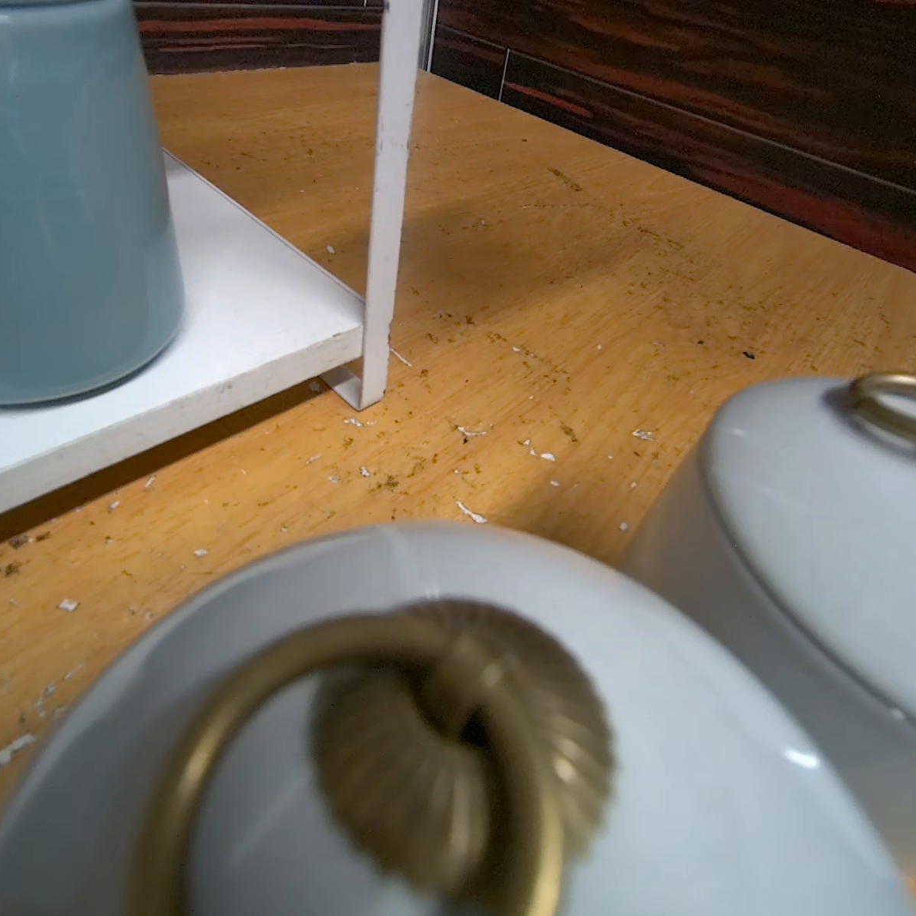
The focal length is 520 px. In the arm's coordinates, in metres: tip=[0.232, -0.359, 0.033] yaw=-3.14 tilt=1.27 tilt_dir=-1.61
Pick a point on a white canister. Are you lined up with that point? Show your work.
White canister: pixel (853, 599)
Where the gripper would land, going straight down: (392, 808)
Error right in the picture ≈ 0.051 m
Error up in the picture ≈ 0.005 m
Picture right, in the arm's axes = (cos(yaw), sin(yaw)) = (cos(-3.14), sin(-3.14)) = (-1.000, -0.002)
Picture up, in the arm's axes = (-sin(yaw), cos(yaw)) = (0.002, -1.000)
Move = error right × picture right + error up × picture up = 0.051 × (-1.000, -0.002) + 0.005 × (0.002, -1.000) = (-0.051, -0.005) m
Goal = tip + move = (0.232, -0.359) + (-0.051, -0.005) = (0.181, -0.364) m
Distance to move = √((-0.051)² + (-0.005)²) = 0.051 m
Lined up (within 0.02 m)? 0.051 ≥ 0.02, so no
